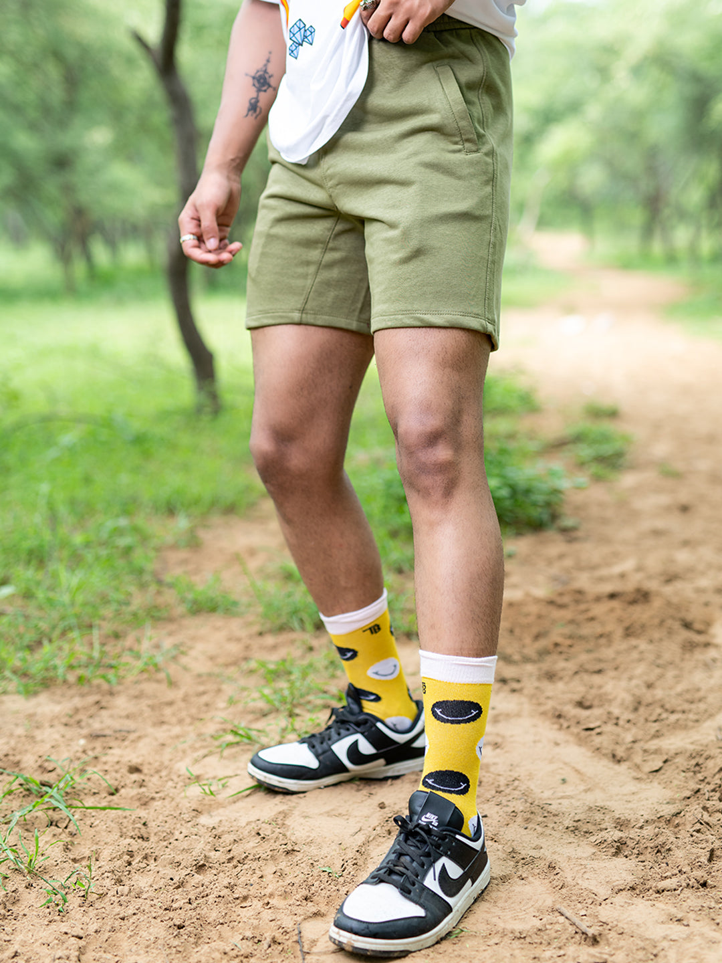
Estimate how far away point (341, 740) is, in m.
1.656
